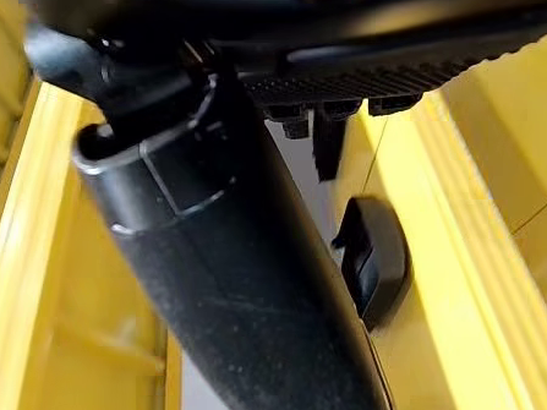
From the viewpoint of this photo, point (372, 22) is 5cm away.
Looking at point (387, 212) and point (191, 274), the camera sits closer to point (191, 274).
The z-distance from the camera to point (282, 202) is 7cm.
